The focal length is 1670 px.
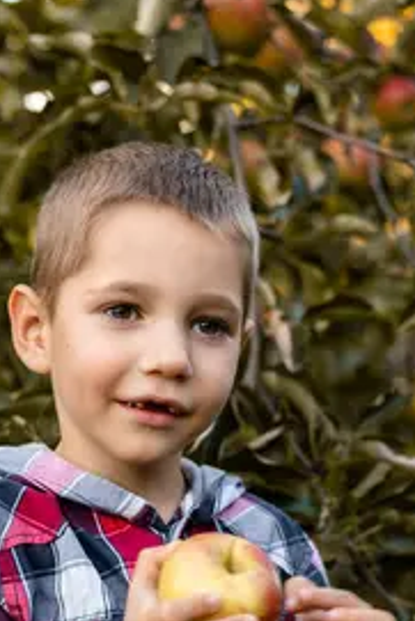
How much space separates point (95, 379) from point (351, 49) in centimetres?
107

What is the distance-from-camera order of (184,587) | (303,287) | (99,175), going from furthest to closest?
(303,287) > (99,175) > (184,587)

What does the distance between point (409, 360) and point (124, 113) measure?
568 mm

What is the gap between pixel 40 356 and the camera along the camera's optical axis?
52.9 inches

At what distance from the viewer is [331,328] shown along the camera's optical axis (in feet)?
7.39

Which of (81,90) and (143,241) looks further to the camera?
(81,90)

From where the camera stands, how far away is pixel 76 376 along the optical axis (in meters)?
1.23

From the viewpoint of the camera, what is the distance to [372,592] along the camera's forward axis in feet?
5.61

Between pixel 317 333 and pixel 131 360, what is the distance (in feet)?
2.65

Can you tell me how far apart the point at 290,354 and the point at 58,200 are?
1.39 feet

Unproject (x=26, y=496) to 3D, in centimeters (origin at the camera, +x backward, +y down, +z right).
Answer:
(-124, 14, -14)

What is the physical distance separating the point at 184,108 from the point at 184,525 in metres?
0.67

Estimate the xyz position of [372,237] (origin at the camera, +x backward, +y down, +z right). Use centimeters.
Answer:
(-209, -9, 20)

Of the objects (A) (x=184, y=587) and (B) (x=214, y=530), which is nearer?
(A) (x=184, y=587)

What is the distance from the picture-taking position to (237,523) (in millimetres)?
1368

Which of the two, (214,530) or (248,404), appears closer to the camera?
(214,530)

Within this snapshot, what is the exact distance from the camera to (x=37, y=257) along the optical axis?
1.34 meters

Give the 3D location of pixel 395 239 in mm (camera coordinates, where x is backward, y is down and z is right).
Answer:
(-2126, -89, 236)

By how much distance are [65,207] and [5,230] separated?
0.86m

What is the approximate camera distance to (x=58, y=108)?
1.94 metres

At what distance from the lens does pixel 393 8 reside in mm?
2185

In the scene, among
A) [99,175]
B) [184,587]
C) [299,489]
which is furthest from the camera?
[299,489]

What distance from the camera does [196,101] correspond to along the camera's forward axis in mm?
1825
